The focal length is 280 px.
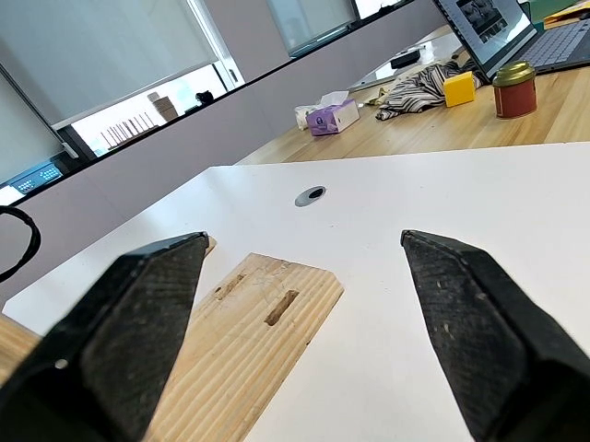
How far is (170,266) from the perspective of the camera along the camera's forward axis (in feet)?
0.250

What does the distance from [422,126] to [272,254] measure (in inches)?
14.94

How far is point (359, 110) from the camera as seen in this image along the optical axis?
0.850 m

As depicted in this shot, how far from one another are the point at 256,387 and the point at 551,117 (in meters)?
0.480

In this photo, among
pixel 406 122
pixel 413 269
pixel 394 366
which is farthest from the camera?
pixel 406 122

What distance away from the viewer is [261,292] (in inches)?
10.88

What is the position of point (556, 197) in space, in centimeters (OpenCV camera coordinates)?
(22.8, -3.0, 24.8)

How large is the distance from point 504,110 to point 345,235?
319mm

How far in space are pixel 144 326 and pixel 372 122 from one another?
720 mm

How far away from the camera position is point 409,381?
0.178m

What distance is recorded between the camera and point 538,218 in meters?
0.238

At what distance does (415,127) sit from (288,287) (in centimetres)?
43.6

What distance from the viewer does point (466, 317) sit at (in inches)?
2.54

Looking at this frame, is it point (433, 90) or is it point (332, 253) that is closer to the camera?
point (332, 253)

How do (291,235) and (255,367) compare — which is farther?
(291,235)

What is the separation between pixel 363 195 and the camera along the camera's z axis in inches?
15.80

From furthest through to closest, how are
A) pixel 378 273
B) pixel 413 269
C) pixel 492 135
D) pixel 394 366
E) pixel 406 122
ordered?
pixel 406 122
pixel 492 135
pixel 378 273
pixel 394 366
pixel 413 269

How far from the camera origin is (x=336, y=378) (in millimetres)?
199

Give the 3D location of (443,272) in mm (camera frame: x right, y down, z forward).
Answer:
(38, 11, 74)

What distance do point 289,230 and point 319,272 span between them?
0.504 ft

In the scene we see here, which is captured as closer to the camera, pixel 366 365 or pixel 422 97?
pixel 366 365

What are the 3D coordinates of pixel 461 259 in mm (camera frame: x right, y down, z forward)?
(38, 7, 67)

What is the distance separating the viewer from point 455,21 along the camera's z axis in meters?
0.559
